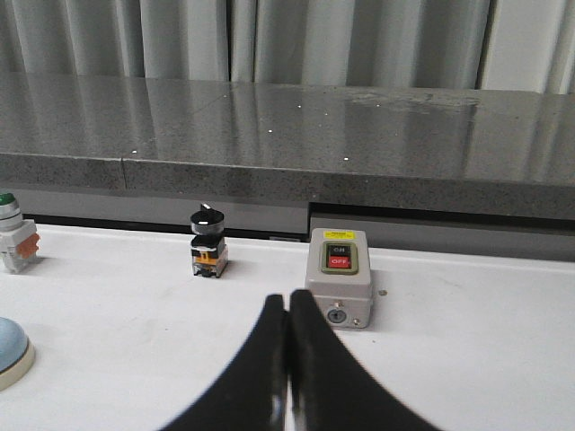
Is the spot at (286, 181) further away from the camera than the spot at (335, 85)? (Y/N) N
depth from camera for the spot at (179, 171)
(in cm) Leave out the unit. 51.7
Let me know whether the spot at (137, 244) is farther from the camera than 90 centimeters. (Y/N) N
